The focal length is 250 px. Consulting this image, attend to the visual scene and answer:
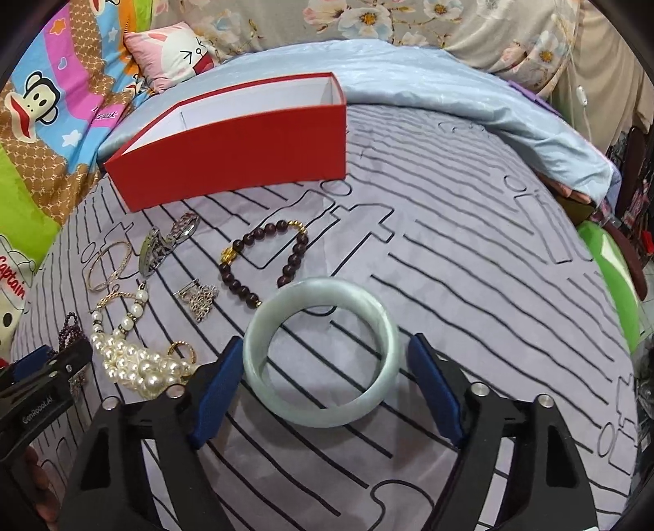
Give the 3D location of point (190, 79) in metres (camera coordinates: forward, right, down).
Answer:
(0.611, -0.504, -0.714)

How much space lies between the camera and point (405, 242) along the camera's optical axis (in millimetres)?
155

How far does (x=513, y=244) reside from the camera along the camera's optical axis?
0.482 ft

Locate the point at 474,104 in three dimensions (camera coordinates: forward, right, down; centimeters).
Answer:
(29.0, 23.7, -27.7)

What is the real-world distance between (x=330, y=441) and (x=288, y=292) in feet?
0.24

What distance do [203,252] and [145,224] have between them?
0.09 m

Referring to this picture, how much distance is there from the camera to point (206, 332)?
0.13m

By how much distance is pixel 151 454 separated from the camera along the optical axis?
3.36 inches

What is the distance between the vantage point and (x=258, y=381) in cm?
9.9

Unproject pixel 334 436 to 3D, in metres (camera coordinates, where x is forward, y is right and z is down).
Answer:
(0.097, 0.003, 0.073)

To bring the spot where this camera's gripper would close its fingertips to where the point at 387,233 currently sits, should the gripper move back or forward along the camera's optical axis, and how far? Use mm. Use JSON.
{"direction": "forward", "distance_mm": 31}

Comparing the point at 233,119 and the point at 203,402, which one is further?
the point at 233,119

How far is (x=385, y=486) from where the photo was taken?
0.264 feet

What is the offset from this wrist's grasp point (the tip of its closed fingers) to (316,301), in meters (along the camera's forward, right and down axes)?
(0.001, -0.007, -0.023)

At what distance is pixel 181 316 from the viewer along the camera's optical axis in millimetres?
136

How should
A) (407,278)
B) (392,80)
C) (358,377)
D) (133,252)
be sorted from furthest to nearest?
(392,80)
(133,252)
(407,278)
(358,377)

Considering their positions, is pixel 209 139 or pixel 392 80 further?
pixel 392 80

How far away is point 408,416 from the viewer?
0.327 feet

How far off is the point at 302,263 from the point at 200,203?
0.12 m

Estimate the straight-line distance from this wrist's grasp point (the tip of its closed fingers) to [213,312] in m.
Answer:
0.07

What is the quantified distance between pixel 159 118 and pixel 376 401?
1.214ft

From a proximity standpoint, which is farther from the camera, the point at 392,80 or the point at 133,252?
the point at 392,80

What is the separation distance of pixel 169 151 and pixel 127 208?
0.11 metres

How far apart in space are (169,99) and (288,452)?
73.8cm

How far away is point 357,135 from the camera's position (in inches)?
9.82

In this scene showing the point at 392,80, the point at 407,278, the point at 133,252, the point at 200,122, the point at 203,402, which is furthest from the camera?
the point at 392,80

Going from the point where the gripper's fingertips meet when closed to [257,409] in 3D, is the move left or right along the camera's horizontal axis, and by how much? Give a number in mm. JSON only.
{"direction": "left", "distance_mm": 35}
